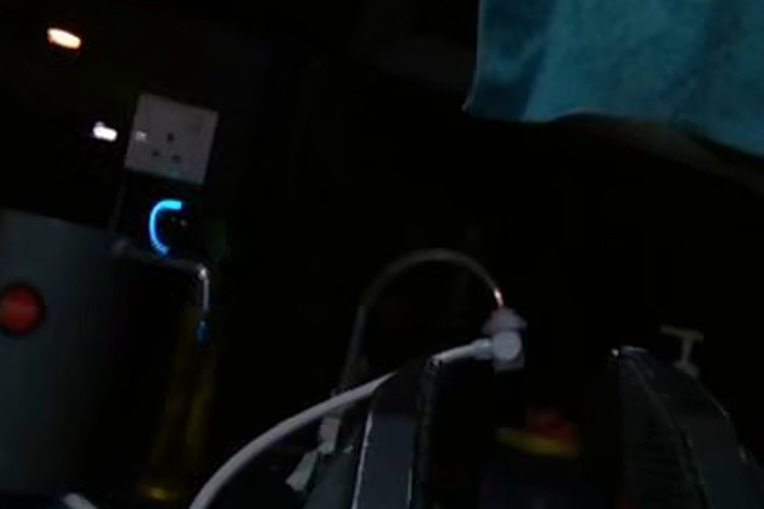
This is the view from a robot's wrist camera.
I'm wondering whether the wall socket is less wide than 12 cm.

yep

Tell me the distance from the viewpoint to the wall socket. No need to be exact.

Approximately 76 cm.

